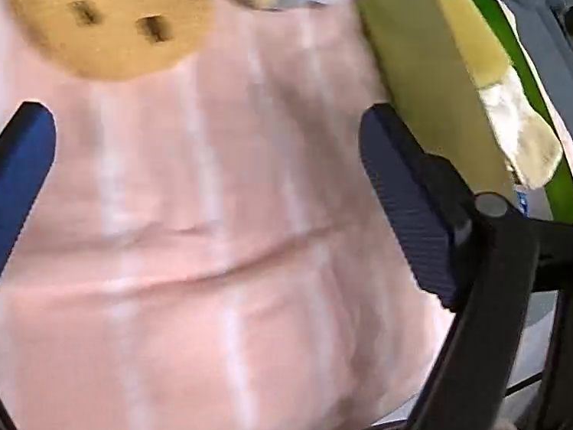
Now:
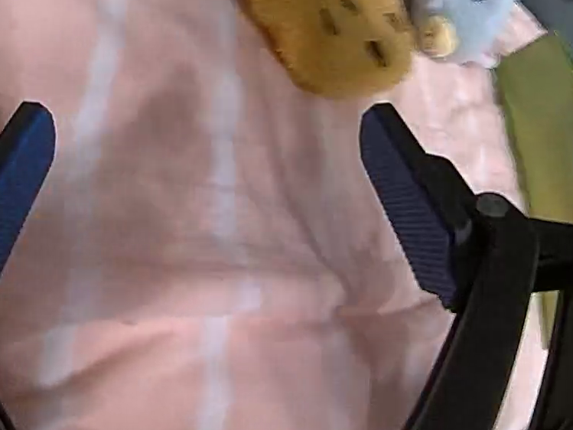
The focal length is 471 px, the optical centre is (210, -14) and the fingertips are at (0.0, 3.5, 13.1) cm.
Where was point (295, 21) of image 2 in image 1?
[52, 19]
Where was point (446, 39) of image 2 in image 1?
out of view
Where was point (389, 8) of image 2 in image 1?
out of view
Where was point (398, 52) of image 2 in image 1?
[184, 22]
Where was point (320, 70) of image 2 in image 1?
[84, 60]
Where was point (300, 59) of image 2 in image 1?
[65, 53]
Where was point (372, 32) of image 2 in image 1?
[152, 7]
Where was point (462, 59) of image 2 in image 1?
[298, 3]
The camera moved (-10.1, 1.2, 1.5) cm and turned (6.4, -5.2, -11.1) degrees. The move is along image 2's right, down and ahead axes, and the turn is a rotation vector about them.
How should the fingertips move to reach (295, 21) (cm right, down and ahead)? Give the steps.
In image 1: (52, 19)
Lens distortion: small
Without the rotation = (52, 19) rotated by (-6.4, 5.2, 11.1) degrees = (88, 44)
Disparity in x = 88 - 295 = -207 px
Pixels from centre = 88 - 210 = -122 px
Depth = (focal length × move right - pixels from centre × move ahead) / disparity = (471 × (-10.1) - (-122) × 1.5) / (-207) = (-4757.1 - (-183)) / (-207) = -4574.1 / (-207) = 22.1 cm
Right of the camera = (x - centre x) × depth / focal length = (295 - 210) × 22.1 / 471 = 4.0 cm
Down from the camera = (y - centre y) × depth / focal length = (21 - (-14)) × 22.1 / 471 = 1.6 cm
Offset = (right, down, depth) - fingertips = (4.0, 1.6, 22.1) - (0.0, 3.5, 13.1) = (4.0, -1.9, 9.0) cm
Between the fingers? no
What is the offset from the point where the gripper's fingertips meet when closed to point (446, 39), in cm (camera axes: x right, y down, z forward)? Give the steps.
In image 1: out of view, so can't triangulate
Estimated depth ≈ 29.5 cm
Right of the camera ≈ 16.3 cm
Down from the camera ≈ 3.7 cm
Offset = (right, down, depth) - fingertips = (16.3, 3.7, 29.5) - (0.0, 3.5, 13.1) = (16.3, 0.2, 16.4) cm
Between the fingers? no
